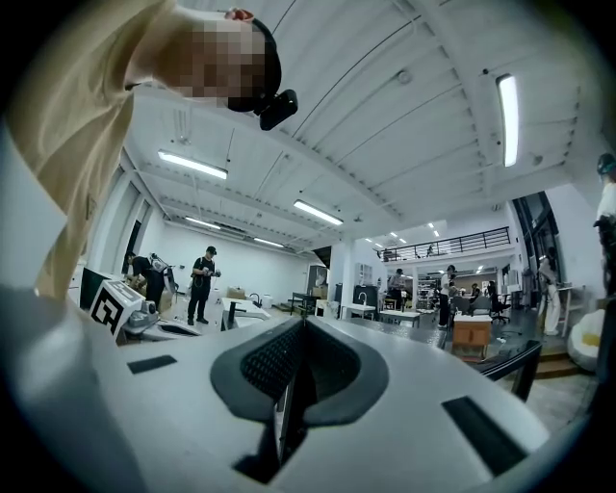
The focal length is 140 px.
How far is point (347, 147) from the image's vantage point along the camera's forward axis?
5.409 ft

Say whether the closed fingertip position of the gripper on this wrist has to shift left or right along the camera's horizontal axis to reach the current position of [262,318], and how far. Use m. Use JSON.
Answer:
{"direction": "left", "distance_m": 0.497}

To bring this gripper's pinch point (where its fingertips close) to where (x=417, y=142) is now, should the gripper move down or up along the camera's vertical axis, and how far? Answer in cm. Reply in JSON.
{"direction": "up", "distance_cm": 128.3}

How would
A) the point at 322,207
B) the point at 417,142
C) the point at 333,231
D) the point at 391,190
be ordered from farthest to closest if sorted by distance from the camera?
1. the point at 333,231
2. the point at 322,207
3. the point at 391,190
4. the point at 417,142

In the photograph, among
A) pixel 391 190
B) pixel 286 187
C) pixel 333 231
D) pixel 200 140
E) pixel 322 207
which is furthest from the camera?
pixel 333 231

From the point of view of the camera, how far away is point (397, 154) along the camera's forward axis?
156.7cm

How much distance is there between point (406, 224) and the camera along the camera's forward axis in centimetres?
302.8

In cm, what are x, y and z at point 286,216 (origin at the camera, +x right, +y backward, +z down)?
(-55.8, -363.0, -69.8)

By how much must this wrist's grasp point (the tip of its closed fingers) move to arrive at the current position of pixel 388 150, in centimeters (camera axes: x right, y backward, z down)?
(103.9, -144.6, -125.3)

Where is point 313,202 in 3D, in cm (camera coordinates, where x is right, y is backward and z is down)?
(10.6, -304.4, -87.7)

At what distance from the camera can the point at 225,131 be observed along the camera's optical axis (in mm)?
1509

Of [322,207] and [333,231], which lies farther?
[333,231]

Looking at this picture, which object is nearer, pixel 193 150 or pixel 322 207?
pixel 193 150

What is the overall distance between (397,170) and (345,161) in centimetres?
80.0

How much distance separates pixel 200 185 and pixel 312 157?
2621 millimetres

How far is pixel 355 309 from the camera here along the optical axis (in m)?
3.103

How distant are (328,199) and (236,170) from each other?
1841 mm

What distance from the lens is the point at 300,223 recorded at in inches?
150.89

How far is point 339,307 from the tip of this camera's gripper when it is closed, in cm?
405.6

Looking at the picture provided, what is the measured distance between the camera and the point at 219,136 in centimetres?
158.0

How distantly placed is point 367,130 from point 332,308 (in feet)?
12.275

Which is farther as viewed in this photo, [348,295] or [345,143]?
[348,295]

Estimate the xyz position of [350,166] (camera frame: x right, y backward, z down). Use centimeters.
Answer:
(62.2, -194.2, -113.7)

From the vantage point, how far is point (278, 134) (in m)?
1.498

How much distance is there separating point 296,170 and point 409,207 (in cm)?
233.8

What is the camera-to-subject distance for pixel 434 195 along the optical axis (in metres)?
2.098

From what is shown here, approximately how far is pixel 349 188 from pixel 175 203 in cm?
529.1
